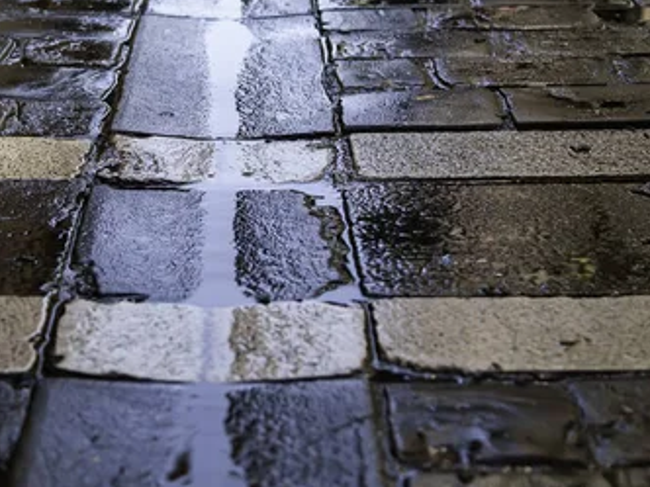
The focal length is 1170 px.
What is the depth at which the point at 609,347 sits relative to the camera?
2320 mm

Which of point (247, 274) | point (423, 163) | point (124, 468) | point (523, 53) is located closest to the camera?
point (124, 468)

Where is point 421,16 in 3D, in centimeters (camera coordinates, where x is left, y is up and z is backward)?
(-34, 79, -413)

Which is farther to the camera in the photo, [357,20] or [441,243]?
[357,20]

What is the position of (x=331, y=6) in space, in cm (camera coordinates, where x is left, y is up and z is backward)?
(-2, 85, -421)

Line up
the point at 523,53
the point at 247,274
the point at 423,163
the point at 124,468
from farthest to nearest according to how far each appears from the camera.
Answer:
the point at 523,53 → the point at 423,163 → the point at 247,274 → the point at 124,468

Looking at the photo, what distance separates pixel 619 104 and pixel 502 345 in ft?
4.43

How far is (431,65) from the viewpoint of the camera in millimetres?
3719

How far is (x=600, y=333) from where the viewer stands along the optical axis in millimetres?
2366

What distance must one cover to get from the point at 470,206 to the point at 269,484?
3.78ft

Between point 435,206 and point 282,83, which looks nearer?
point 435,206

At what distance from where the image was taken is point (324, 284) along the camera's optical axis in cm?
252

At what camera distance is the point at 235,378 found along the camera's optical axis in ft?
7.19

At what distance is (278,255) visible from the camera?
2.64 metres

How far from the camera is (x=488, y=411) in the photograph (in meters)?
2.12

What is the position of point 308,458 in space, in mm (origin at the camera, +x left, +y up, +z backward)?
(28, -362, -1983)

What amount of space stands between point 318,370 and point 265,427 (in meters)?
0.20

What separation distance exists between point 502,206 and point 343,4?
63.2 inches

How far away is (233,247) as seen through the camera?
266cm

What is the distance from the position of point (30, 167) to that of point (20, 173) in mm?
42

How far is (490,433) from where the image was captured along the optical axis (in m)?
2.07

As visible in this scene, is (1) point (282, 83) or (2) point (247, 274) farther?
(1) point (282, 83)

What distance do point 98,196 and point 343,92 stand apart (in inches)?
37.4
